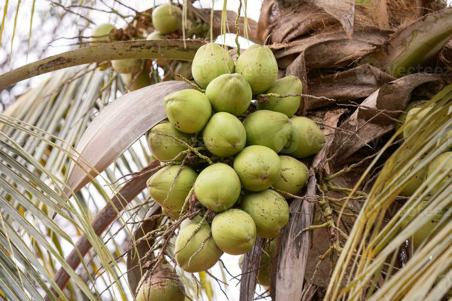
[request] Quick check: how far is the green coconut located at column 195, row 247 from the bunch of green coconut located at column 231, row 154?
[reply] 1.1 feet.
[request] Of point column 206, row 177 and point column 361, row 145, is the latter farther from the camera?
[reply] Yes.
[request] Can you tell how far point column 199, row 105 is from the camera?
[reply] 7.2 feet.
